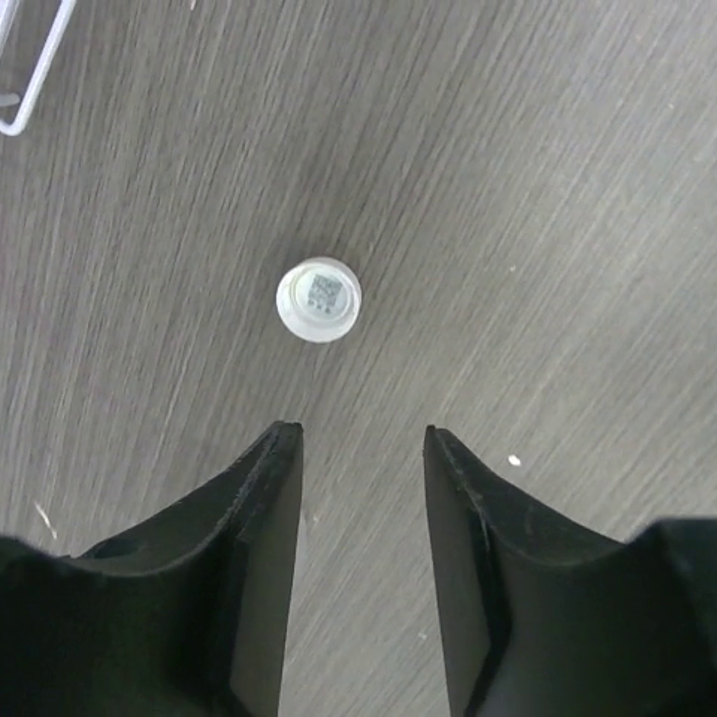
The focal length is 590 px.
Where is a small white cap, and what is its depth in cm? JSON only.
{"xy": [318, 295], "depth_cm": 21.8}
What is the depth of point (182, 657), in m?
0.062
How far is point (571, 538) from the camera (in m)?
0.076
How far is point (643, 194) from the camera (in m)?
0.195
